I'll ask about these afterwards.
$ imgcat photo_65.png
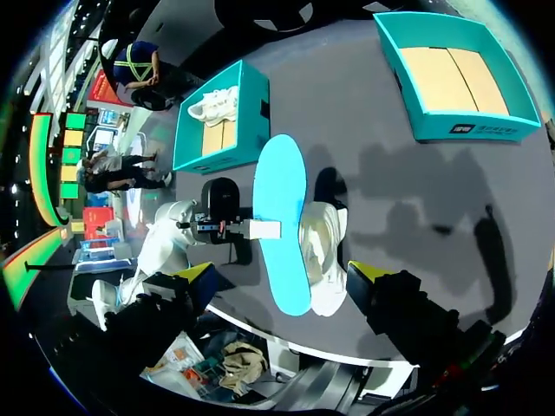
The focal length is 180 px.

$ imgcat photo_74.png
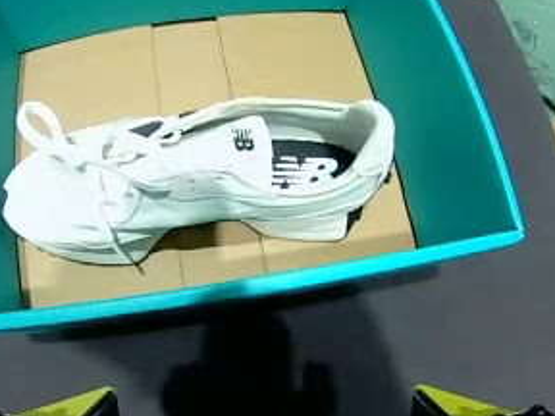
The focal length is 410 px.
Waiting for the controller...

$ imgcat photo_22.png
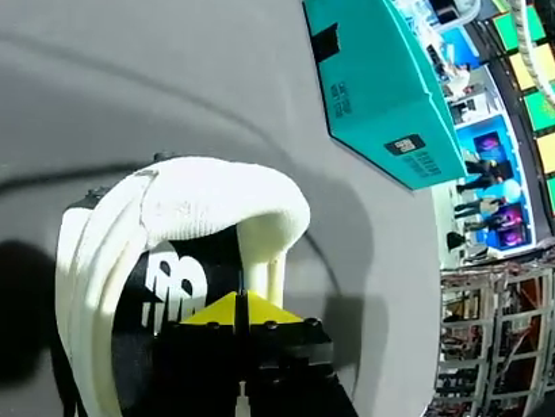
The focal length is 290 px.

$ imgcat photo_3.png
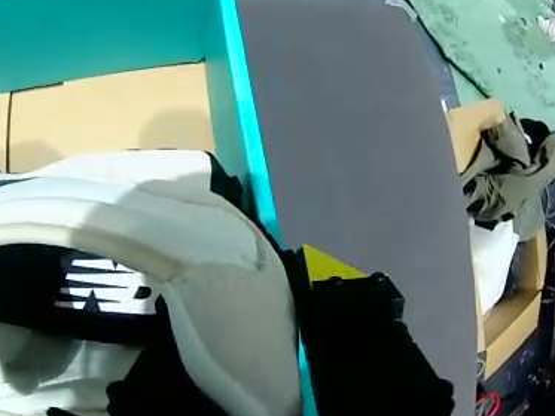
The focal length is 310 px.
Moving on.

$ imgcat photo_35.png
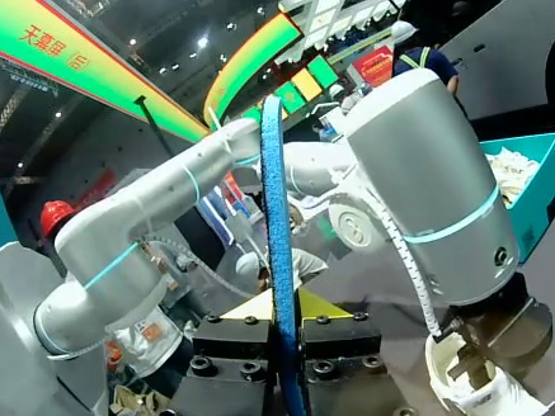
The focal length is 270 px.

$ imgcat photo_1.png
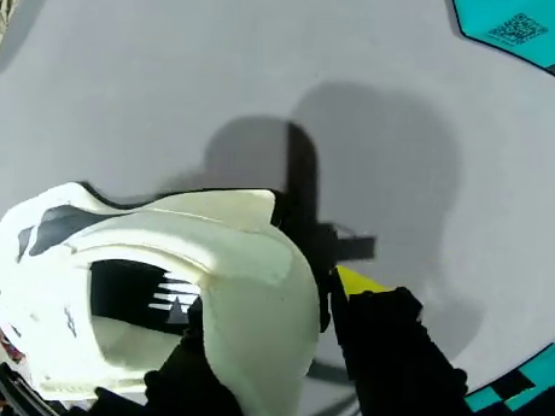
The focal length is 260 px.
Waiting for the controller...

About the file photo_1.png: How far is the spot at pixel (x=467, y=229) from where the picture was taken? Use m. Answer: 0.157 metres
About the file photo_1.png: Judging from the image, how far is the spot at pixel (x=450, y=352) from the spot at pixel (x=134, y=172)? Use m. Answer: 0.313 metres
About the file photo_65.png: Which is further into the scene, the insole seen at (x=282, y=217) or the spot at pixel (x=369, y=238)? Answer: The spot at pixel (x=369, y=238)
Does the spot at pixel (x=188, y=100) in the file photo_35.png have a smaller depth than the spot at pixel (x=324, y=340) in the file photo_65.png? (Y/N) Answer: N
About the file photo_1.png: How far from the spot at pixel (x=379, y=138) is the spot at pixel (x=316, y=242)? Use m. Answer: 0.079 metres
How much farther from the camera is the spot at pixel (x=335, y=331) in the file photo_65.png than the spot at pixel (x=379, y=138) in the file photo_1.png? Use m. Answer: 0.264 metres
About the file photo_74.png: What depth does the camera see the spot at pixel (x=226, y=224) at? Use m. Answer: 0.335 metres
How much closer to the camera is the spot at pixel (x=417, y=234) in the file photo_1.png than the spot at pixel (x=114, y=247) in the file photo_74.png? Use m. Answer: 0.105 metres
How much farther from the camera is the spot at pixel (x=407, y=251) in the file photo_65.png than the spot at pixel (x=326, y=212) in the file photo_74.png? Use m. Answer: 0.056 metres
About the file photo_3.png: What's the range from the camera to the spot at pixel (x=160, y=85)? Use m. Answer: 0.258 metres
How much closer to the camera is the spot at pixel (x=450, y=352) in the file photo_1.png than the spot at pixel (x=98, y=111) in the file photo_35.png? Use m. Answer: 5.690 metres
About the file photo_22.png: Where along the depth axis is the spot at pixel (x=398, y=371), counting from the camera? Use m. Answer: 0.432 metres
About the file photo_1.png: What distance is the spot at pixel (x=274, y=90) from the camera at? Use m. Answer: 0.149 metres
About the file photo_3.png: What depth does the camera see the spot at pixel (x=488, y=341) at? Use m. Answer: 0.839 metres
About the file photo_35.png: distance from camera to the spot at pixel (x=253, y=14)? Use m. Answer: 5.682 metres
